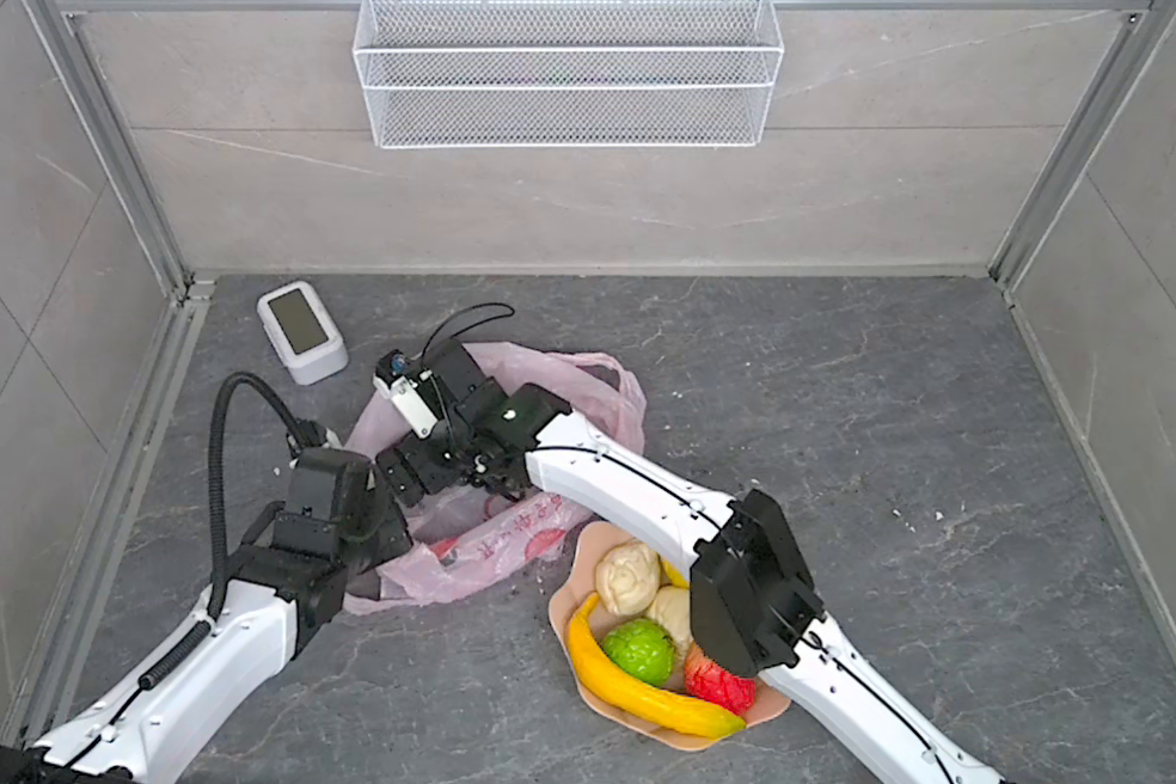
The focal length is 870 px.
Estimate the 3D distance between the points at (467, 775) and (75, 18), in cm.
89.0
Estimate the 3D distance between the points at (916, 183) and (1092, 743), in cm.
67.6
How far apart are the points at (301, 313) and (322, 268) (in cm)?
15.4
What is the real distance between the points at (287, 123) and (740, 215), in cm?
60.5
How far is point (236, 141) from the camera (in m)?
1.10
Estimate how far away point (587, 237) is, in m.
1.22
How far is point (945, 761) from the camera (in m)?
0.67
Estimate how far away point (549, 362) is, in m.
0.98
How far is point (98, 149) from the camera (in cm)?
106.3
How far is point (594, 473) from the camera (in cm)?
71.9
